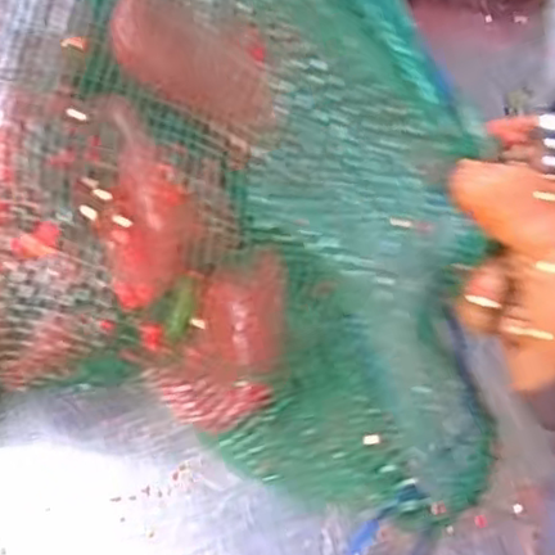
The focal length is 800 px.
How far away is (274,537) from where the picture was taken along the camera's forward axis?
0.45 meters

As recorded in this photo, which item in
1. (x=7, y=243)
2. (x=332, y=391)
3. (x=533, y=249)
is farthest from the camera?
(x=332, y=391)

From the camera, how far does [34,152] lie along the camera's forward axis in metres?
0.35

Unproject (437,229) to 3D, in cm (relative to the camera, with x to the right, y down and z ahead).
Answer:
(7.0, -2.2, 35.0)

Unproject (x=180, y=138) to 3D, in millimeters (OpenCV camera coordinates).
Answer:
(-45, -65, 363)

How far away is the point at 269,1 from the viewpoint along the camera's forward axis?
35.6 centimetres

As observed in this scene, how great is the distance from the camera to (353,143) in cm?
37.2

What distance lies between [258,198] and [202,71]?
7.0 centimetres

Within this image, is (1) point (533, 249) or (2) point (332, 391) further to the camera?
(2) point (332, 391)

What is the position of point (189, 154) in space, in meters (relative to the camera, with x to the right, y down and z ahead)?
(-0.040, -0.056, 0.360)

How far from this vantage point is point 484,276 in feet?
1.15

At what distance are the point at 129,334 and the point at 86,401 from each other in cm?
11.9

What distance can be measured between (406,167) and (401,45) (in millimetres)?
57

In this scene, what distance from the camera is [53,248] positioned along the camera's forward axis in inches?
14.07

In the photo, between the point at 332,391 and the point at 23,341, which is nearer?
the point at 23,341

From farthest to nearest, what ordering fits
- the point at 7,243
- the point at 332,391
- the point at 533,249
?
the point at 332,391, the point at 7,243, the point at 533,249

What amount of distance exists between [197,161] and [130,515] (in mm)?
208

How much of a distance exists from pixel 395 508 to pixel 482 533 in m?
0.07

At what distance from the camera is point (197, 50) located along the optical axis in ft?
1.21

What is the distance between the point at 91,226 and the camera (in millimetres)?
352

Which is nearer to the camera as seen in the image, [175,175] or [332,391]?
[175,175]

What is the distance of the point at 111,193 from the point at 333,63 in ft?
0.38

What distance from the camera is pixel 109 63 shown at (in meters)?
0.36
